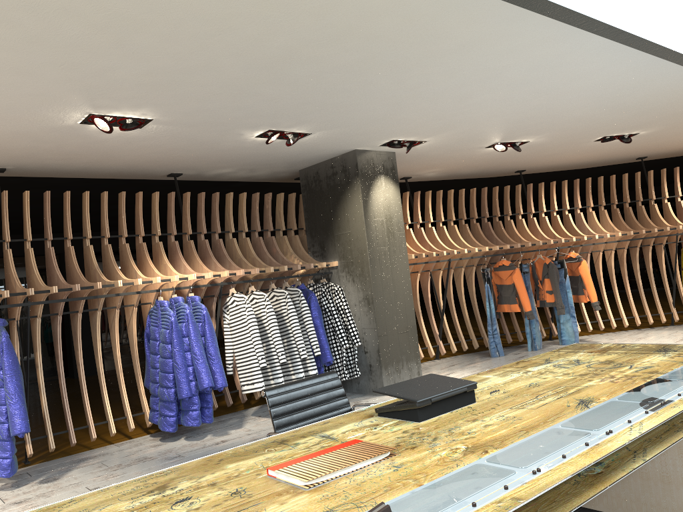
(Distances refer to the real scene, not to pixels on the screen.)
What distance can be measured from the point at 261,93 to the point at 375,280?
2882 millimetres

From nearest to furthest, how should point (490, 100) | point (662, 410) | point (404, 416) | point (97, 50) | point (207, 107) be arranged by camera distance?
1. point (662, 410)
2. point (404, 416)
3. point (97, 50)
4. point (207, 107)
5. point (490, 100)

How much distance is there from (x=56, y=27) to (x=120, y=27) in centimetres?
31

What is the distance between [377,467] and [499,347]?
6.94 m

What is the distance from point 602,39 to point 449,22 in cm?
131

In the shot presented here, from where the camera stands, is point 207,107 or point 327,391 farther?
point 207,107

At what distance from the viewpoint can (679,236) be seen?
9286 mm

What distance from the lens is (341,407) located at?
3.00m

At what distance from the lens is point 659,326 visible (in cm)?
962

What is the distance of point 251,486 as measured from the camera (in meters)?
1.75

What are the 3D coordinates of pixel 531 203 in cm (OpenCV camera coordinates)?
(305, -68, 948)

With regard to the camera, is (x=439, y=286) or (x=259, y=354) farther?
(x=439, y=286)

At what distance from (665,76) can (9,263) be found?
614cm

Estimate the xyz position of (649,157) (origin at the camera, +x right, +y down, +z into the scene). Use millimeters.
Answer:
(5197, -1486, 9964)

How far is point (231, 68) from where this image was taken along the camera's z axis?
3.85 meters

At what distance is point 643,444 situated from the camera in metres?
1.97

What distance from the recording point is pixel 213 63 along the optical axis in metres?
3.73

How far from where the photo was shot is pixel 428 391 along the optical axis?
93.4 inches

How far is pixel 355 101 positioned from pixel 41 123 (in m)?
2.45

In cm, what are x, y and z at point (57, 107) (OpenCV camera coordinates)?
(-202, -99, 422)

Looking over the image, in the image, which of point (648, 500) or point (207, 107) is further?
point (207, 107)

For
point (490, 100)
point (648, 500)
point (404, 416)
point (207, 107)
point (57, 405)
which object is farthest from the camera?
point (57, 405)

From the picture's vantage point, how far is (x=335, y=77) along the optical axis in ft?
14.0
